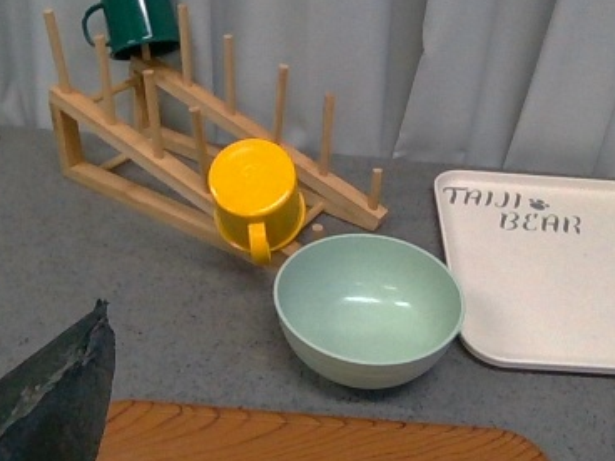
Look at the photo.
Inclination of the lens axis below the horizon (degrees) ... 35 degrees
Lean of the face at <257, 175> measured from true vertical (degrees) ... 53 degrees
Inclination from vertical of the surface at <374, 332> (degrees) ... 89 degrees
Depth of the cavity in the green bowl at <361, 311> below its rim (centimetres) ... 5cm
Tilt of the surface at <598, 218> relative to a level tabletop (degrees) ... 1 degree
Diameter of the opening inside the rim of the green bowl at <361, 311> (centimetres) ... 13cm
